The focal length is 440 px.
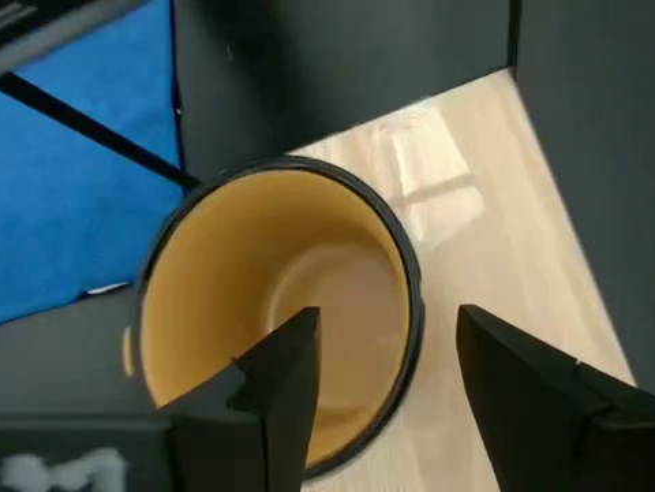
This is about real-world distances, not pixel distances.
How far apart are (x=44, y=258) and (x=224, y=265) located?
0.878 ft

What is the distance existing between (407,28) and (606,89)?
5.53 inches

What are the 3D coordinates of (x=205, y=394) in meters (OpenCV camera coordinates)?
(-0.018, 0.021, 0.064)

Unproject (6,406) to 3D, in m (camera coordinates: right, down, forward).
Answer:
(-0.258, 0.129, 0.361)

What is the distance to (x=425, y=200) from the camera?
24.0 cm

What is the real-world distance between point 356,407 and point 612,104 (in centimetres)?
23.3

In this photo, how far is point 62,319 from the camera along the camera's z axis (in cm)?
36.3

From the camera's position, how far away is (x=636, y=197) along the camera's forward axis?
244 millimetres

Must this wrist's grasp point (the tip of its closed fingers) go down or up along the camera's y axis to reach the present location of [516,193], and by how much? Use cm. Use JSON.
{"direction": "up", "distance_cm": 4.6}

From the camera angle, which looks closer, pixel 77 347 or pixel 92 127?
pixel 92 127

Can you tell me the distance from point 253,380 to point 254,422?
0.012m

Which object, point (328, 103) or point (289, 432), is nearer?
point (289, 432)

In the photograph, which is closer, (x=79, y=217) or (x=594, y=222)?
(x=594, y=222)

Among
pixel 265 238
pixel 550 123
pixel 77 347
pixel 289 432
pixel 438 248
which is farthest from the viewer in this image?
pixel 77 347

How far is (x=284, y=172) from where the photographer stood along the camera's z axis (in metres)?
0.163

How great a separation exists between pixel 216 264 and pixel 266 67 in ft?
0.723

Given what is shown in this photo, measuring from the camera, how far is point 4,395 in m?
0.364

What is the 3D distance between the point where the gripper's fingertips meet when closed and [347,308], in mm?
127

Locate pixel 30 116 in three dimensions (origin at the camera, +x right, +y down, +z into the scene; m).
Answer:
(-0.283, -0.123, 0.430)

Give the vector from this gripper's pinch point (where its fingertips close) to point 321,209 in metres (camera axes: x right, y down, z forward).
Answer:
(-0.017, -0.034, 0.079)

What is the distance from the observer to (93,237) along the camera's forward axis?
0.368 metres

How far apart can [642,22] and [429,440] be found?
0.281 meters

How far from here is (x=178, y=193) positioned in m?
0.349

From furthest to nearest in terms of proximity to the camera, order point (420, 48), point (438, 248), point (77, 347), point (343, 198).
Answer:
1. point (77, 347)
2. point (420, 48)
3. point (438, 248)
4. point (343, 198)

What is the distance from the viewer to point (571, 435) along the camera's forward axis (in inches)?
2.34

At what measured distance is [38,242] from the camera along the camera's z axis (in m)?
0.387

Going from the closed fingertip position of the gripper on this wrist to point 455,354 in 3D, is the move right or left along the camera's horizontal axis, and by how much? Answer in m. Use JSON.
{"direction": "right", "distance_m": 0.049}
